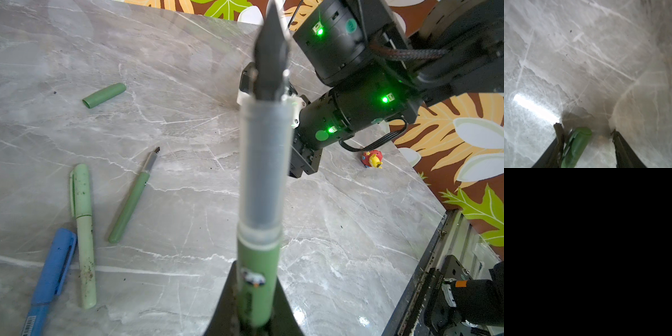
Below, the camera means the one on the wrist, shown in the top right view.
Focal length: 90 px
What is the distance that the fingertips are from the green cap at pixel x=576, y=146? In millimeters, please.
13 millimetres.
